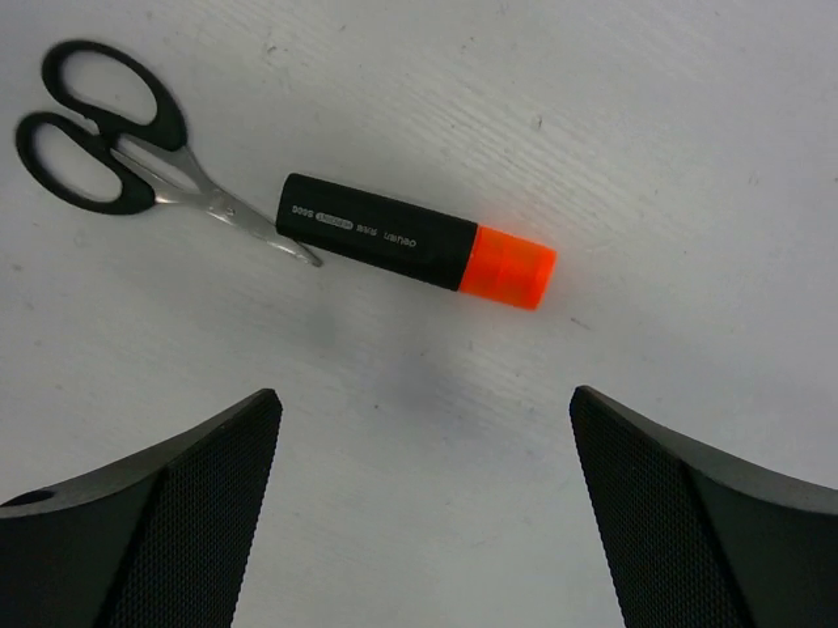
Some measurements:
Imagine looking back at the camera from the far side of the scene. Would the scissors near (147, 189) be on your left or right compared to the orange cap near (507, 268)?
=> right
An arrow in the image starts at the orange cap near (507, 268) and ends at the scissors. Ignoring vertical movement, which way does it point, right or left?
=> left
